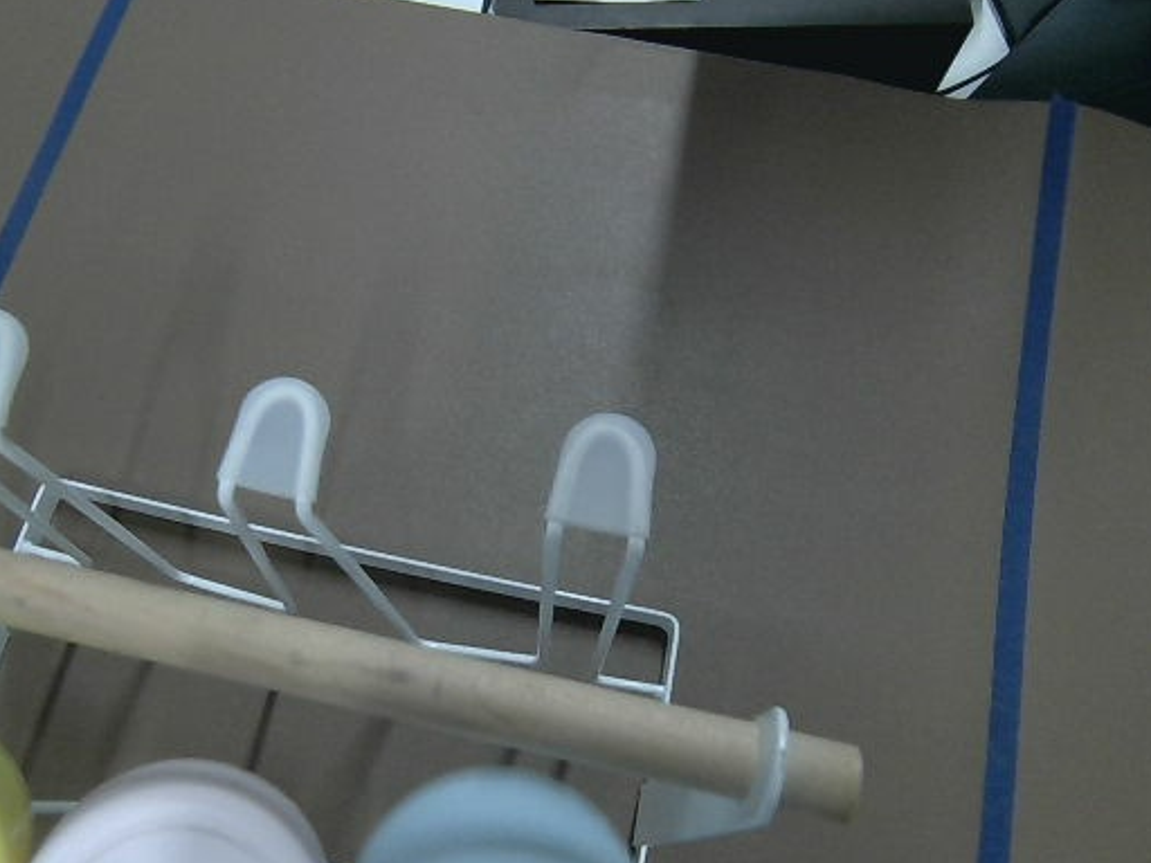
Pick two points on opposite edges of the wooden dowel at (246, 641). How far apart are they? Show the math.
Real span: about 1.3 cm
Endpoints: (238, 679), (254, 609)
Span in the image = sqrt((254 - 238)^2 + (679 - 609)^2) = 72 px
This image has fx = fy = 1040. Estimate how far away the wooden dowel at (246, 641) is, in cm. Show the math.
Depth = focal length * real span / span in the image = 1040 * 1.3 / 72 = 18.8 cm
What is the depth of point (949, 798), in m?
0.341
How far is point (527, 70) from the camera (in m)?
0.440
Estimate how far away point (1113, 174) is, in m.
0.419
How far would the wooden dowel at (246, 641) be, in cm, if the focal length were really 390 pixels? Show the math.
Depth = focal length * real span / span in the image = 390 * 1.3 / 72 = 7.0 cm
